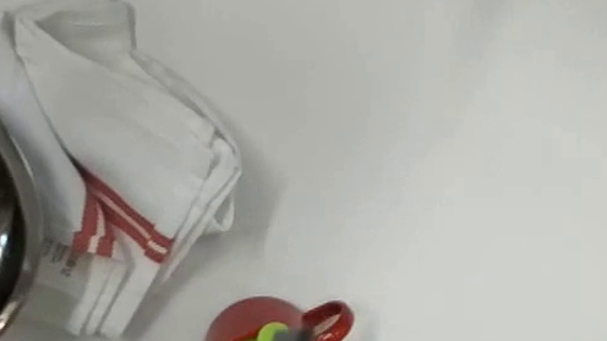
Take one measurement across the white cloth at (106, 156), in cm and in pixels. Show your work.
Actual size ≈ 11.4 cm
Edge pixels: (38, 184), (216, 112)
Size in the image = √((216 − 38)² + (184 − 112)²) = 192 px
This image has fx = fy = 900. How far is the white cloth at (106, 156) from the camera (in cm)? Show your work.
Distance from the camera = focal length × actual size / size in the image = 900 × 11.4 / 192 = 53.4 cm
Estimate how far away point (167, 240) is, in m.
0.554
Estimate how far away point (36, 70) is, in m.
0.512
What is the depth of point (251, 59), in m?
0.586
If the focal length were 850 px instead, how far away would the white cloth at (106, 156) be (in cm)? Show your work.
Distance from the camera = focal length × actual size / size in the image = 850 × 11.4 / 192 = 50.5 cm
